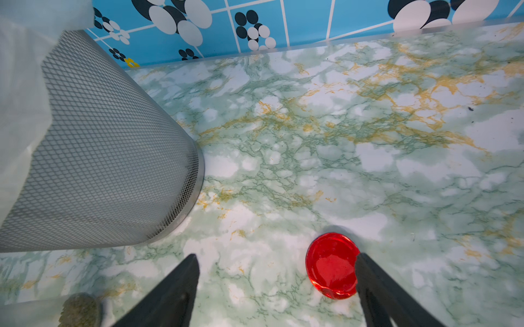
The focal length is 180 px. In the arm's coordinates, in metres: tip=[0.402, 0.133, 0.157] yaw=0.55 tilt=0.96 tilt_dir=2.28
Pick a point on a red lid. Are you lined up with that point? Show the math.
Red lid: pixel (330, 265)
Going straight down, the gripper lands at: (298, 262)
Gap right in the image: about 0.036 m
Gap up in the image: about -0.002 m
Image right, in the arm's axes = (cos(yaw), sin(yaw)) = (cos(0.55), sin(0.55)) = (0.853, 0.523)
Image up, in the arm's axes = (-sin(yaw), cos(yaw)) = (-0.523, 0.853)
Move = gap right * image right + gap up * image up = 0.036 * (0.853, 0.523) + (-0.002) * (-0.523, 0.853) = (0.032, 0.017) m
Target = tip + move = (0.402, 0.133) + (0.032, 0.017) = (0.434, 0.150) m
Distance to move = sqrt(0.032^2 + 0.017^2) = 0.036 m
Lined up (within 0.02 m)? 0.036 >= 0.02, so no
